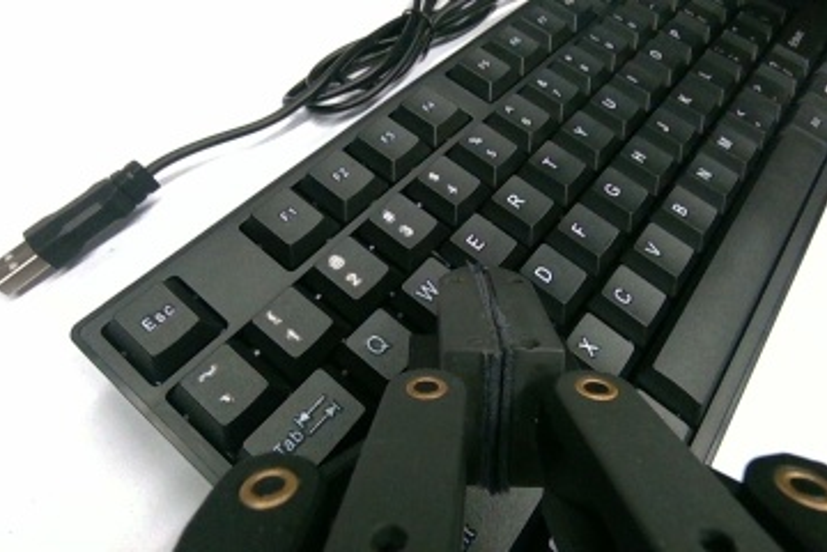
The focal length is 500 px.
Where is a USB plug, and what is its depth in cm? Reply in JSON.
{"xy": [70, 231], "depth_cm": 13.0}
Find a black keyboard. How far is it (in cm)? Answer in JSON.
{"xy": [607, 155], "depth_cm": 15.6}
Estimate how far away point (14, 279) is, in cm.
12.5
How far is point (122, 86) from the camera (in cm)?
17.2
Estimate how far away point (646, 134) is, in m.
0.160
